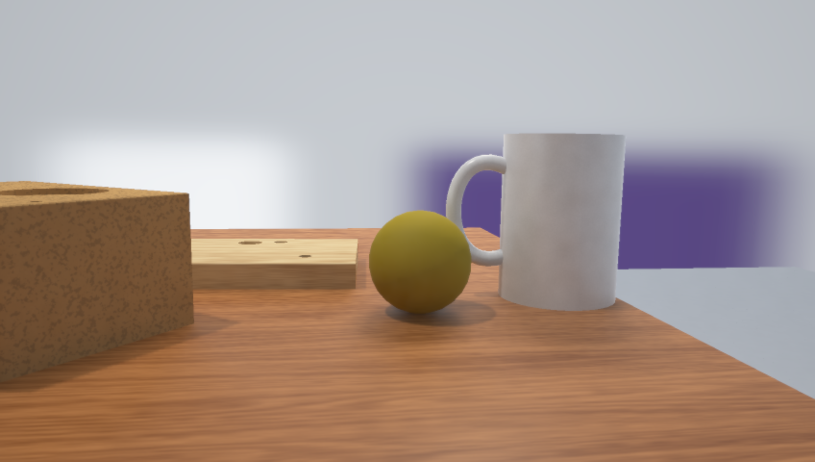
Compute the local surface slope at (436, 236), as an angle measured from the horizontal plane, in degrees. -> 51 deg
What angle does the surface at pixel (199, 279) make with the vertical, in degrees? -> 0 deg
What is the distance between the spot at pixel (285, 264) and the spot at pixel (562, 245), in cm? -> 17.9 centimetres
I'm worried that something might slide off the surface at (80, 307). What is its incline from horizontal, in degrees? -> 90 deg
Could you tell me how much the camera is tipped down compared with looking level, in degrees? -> 8 deg
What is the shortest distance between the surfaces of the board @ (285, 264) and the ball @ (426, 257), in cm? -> 4.0 centimetres
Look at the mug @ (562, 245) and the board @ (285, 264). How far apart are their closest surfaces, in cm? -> 6.7 centimetres
